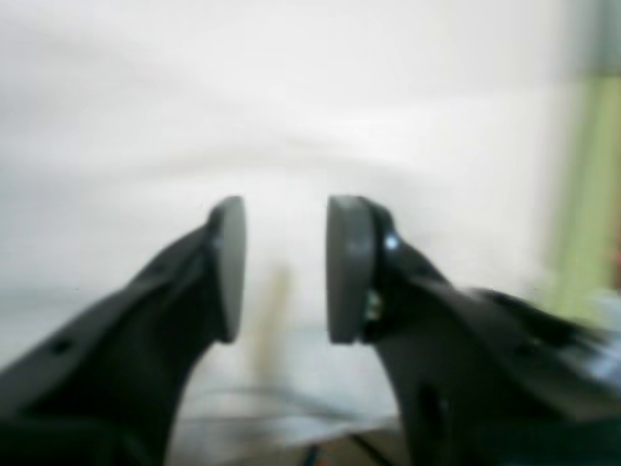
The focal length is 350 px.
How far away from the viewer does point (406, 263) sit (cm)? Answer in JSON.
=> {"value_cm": 8.8}
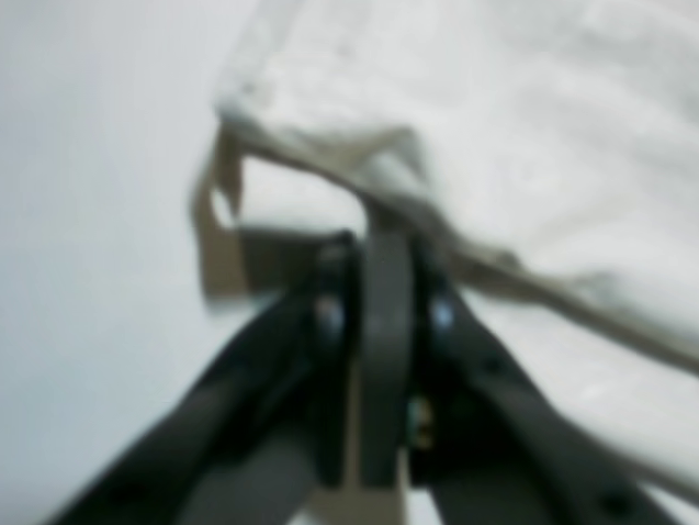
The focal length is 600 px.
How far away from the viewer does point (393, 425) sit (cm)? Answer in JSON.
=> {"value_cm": 9.6}
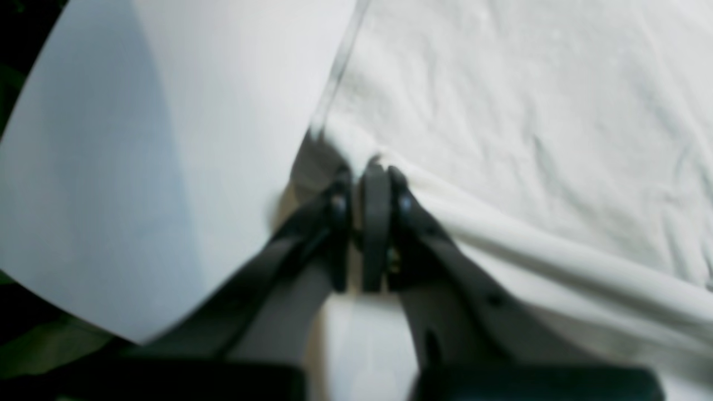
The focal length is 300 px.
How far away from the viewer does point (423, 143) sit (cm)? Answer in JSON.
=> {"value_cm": 18.6}
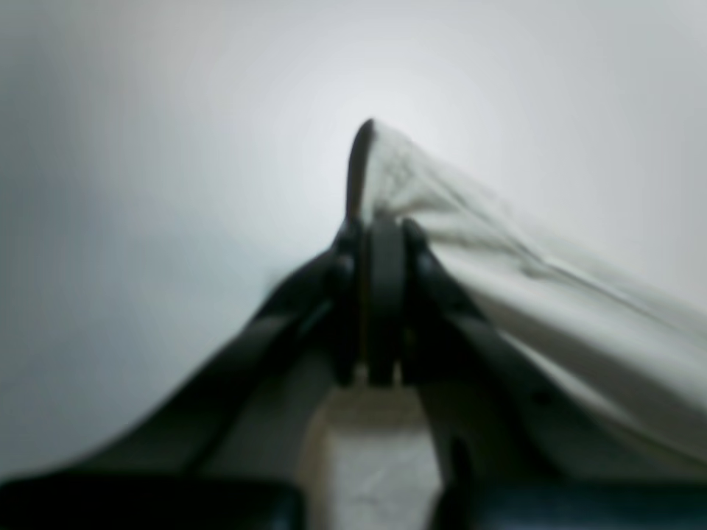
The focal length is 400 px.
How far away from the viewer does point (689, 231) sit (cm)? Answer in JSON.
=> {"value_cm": 21.4}
